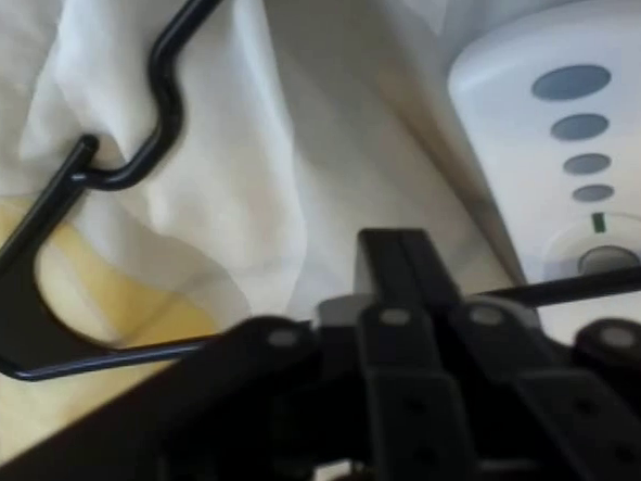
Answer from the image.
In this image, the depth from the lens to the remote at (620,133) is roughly 199 mm.
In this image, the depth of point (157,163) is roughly 229 mm.
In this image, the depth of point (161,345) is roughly 262 mm.
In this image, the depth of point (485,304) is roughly 134 mm.
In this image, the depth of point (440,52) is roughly 223 mm.
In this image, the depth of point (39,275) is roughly 262 mm.
